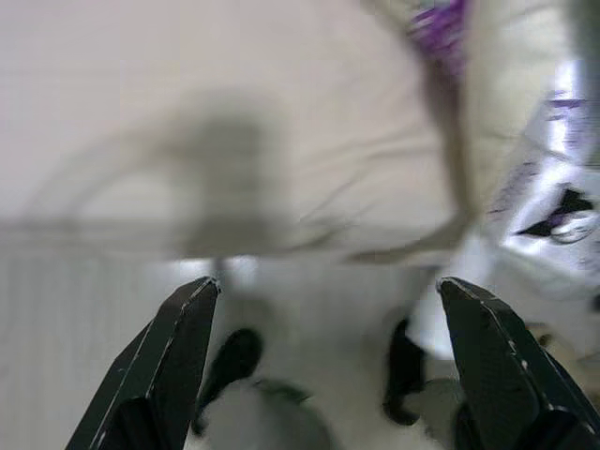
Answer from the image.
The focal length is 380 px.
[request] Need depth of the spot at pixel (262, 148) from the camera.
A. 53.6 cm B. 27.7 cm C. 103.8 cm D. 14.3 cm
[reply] B. 27.7 cm
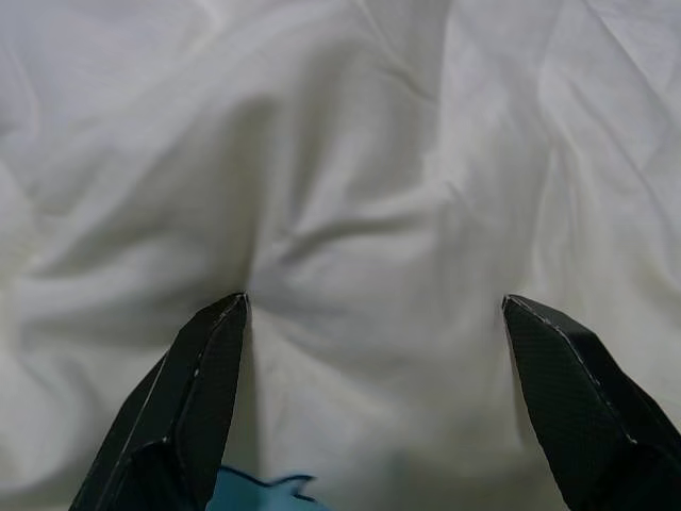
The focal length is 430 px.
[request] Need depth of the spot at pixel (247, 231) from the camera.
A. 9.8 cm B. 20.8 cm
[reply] A. 9.8 cm
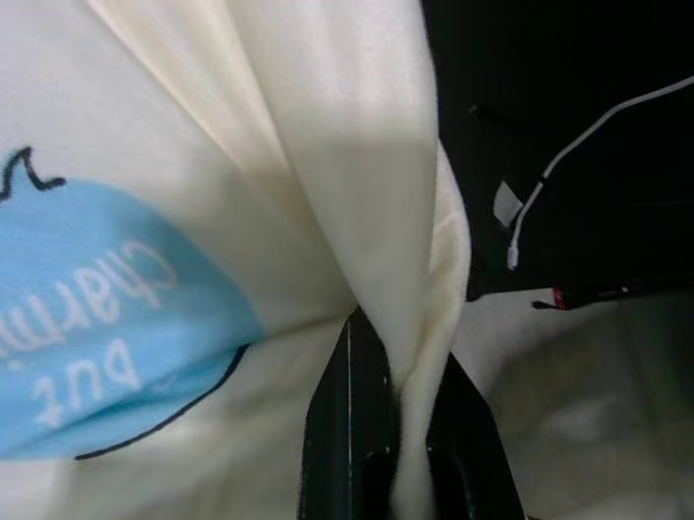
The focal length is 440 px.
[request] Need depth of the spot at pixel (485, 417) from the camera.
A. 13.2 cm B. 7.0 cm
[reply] B. 7.0 cm
